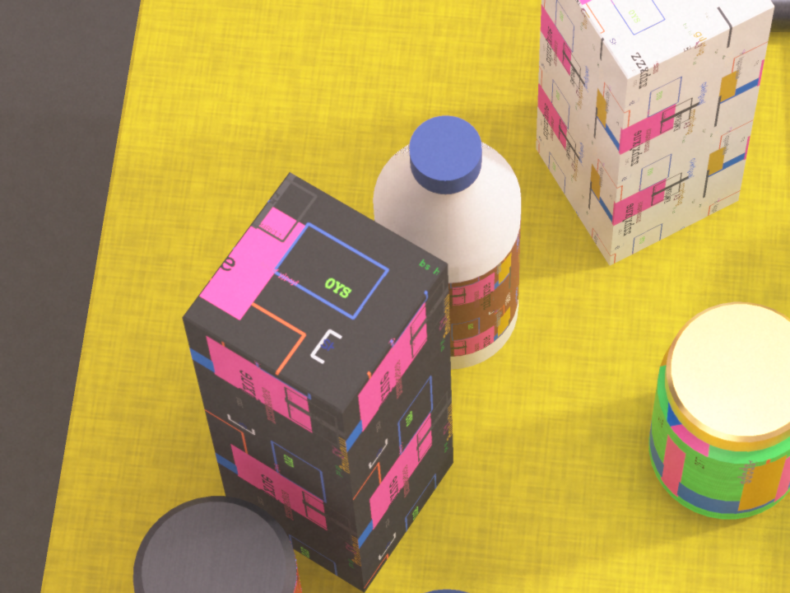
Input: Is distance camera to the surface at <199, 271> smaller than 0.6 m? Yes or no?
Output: No
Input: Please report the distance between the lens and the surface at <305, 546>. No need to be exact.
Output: Roughly 1.2 m
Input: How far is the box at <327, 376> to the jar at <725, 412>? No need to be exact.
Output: Roughly 0.2 m
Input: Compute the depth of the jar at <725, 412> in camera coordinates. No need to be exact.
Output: Roughly 1.2 m
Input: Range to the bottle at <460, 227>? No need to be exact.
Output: Roughly 1.2 m
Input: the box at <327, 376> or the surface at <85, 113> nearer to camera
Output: The box at <327, 376>
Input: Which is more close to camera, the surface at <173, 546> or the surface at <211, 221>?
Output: The surface at <173, 546>
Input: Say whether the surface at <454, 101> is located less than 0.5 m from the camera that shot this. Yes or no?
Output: No
